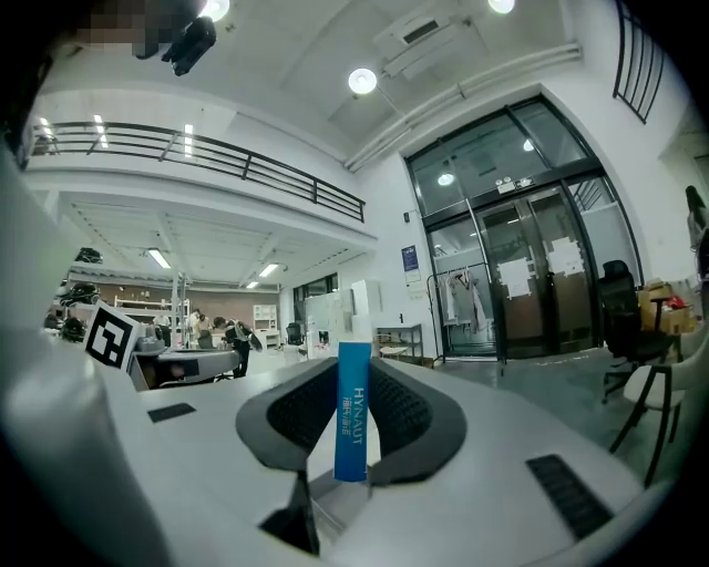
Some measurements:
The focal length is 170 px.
The scene depth at the spot at (261, 312) is 5.45 m.
The distance of the spot at (261, 312) from the spot at (474, 208) is about 6.57 m.
From where the picture was taken, the spot at (396, 261) is about 3.13 m away.
The segment joining the spot at (284, 232) and the spot at (383, 224) has a length of 2.01 m.
Of the spot at (383, 224) and the spot at (284, 232), the one nearer the lens is the spot at (284, 232).
The image puts the spot at (288, 192) at a depth of 2.48 m.
The spot at (274, 234) has a depth from the camera of 2.64 m.
As far as I can tell, the spot at (474, 208) is 2.33 m from the camera.
